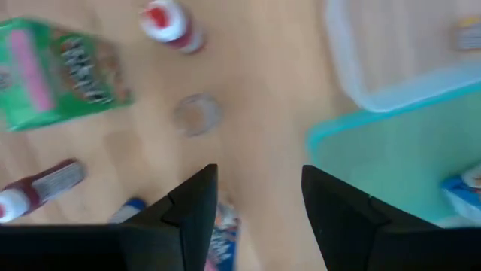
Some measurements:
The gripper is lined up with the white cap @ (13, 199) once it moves twenty-two centimetres to the left and eight centimetres down.
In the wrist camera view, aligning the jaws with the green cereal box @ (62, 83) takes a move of fifteen centimetres to the left and three centimetres up.
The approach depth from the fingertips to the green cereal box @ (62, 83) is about nine centimetres.
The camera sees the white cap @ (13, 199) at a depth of twenty-three centimetres.
